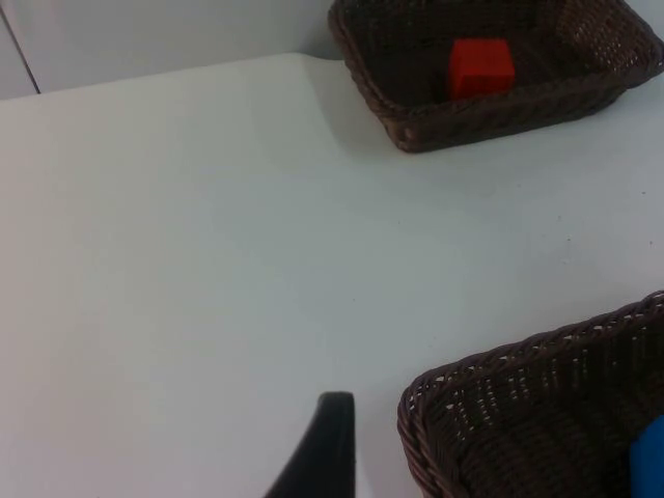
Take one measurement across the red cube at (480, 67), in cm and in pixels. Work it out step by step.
Actual span ~ 5.8 cm
Edge pixels: (448, 69), (512, 66)
Span in pixels = sqrt((512 - 448)**2 + (69 - 66)**2) = 64 px
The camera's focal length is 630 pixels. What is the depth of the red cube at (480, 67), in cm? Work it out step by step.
Depth = focal length * actual span / span in pixels = 630 * 5.8 / 64 = 57.1 cm
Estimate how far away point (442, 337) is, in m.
0.49
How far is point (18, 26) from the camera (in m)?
0.59
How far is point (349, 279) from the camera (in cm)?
52.1
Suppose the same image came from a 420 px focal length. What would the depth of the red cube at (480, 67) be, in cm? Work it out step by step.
Depth = focal length * actual span / span in pixels = 420 * 5.8 / 64 = 38.1 cm
